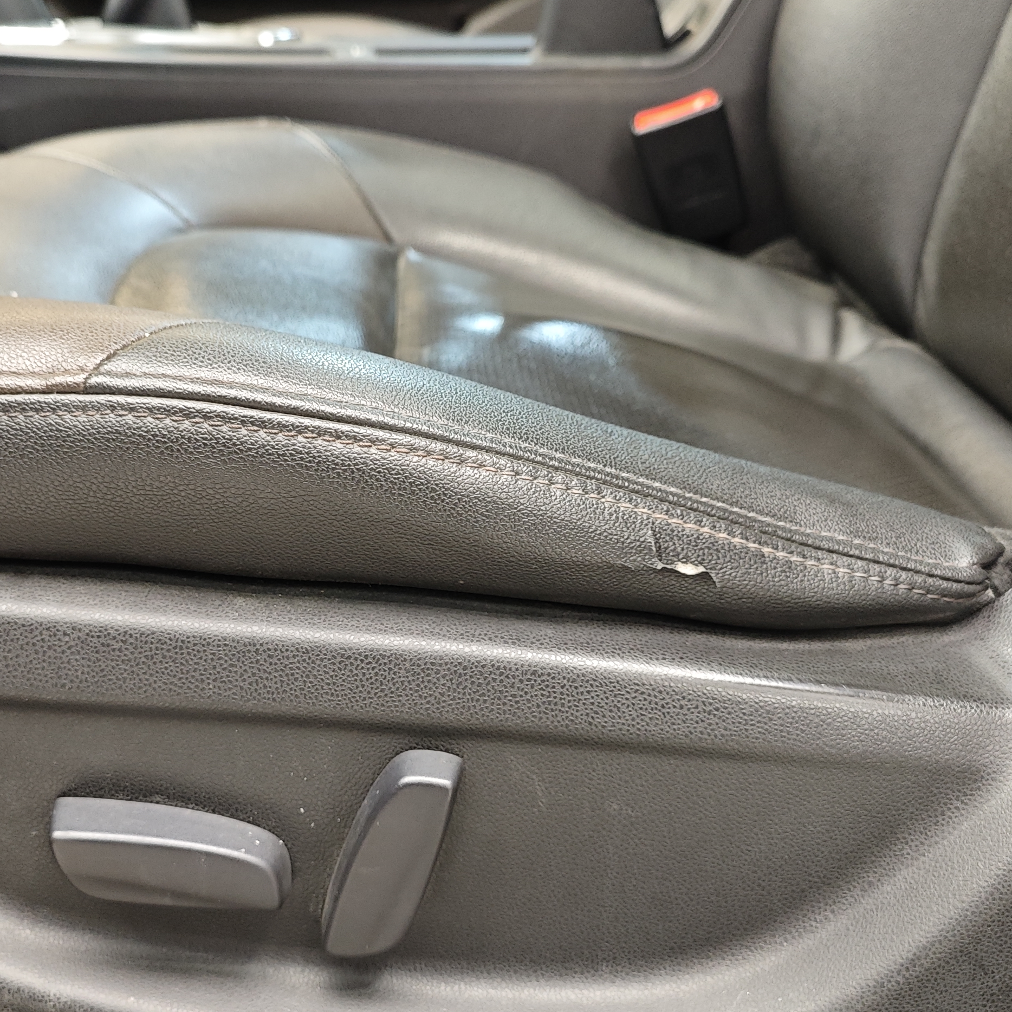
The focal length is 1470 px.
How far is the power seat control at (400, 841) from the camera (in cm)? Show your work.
Edges: (429, 750), (350, 957)
Real size ≈ 8.6 cm
Size in pixels = √((429 - 350)² + (957 - 750)²) = 222 px
Distance = focal length × real size / size in pixels = 1470 × 8.6 / 222 = 56.9 cm
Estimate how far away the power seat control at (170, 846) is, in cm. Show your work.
Edges: (51, 840), (290, 867)
Real size ≈ 9.3 cm
Size in pixels = √((290 - 51)² + (867 - 840)²) = 241 px
Distance = focal length × real size / size in pixels = 1470 × 9.3 / 241 = 56.7 cm
